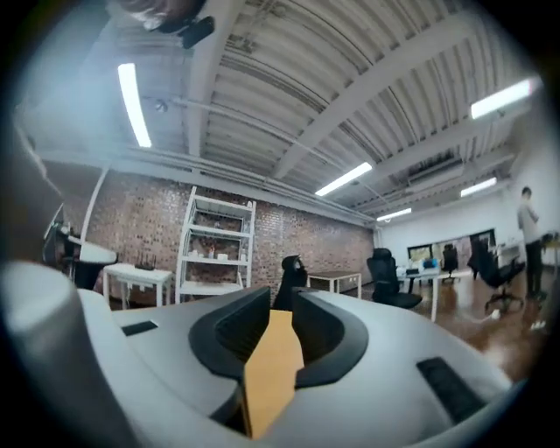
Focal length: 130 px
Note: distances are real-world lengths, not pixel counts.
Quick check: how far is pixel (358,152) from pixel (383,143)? about 0.48 metres
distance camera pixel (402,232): about 3.49 metres
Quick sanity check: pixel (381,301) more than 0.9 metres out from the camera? yes
